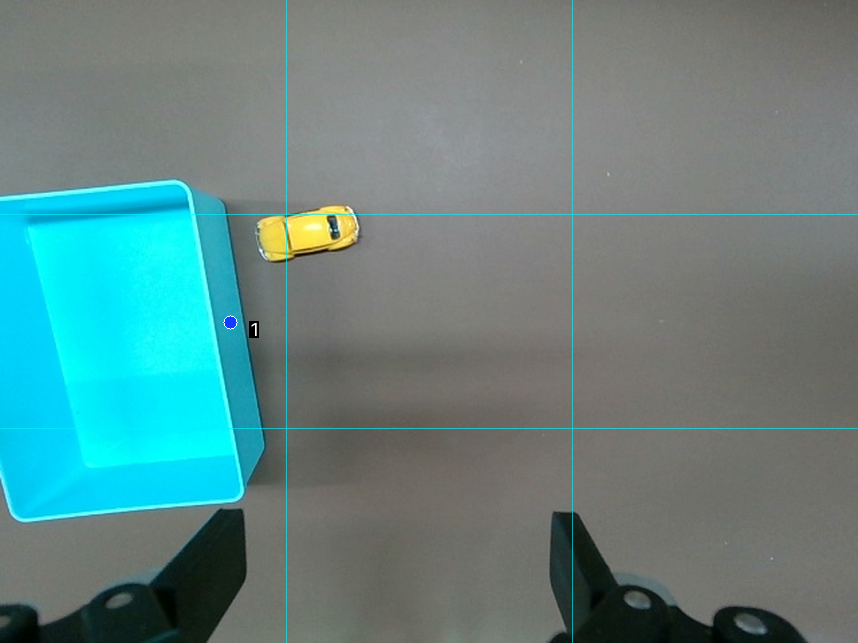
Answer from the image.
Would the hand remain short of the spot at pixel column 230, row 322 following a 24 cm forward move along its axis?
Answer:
yep
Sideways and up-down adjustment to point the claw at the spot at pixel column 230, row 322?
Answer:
left 19.7 cm and up 3.5 cm
